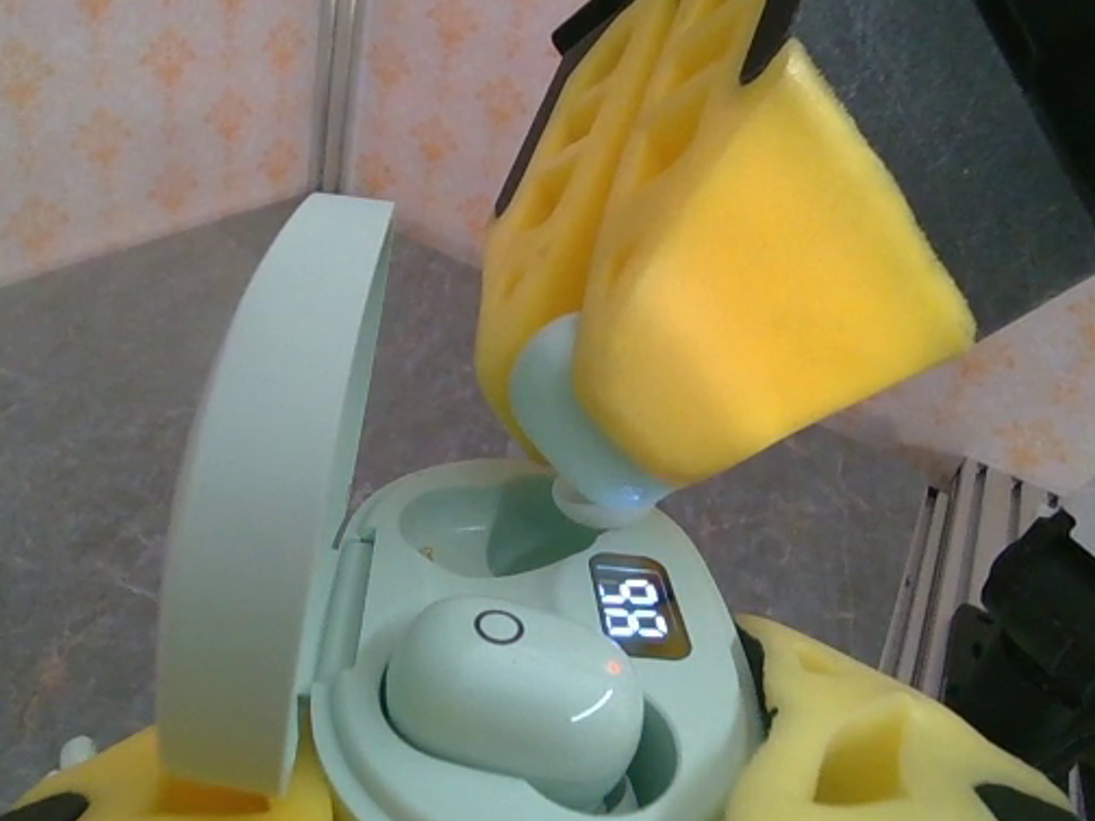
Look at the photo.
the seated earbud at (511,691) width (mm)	13
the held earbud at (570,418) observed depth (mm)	82
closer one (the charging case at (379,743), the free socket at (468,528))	charging case
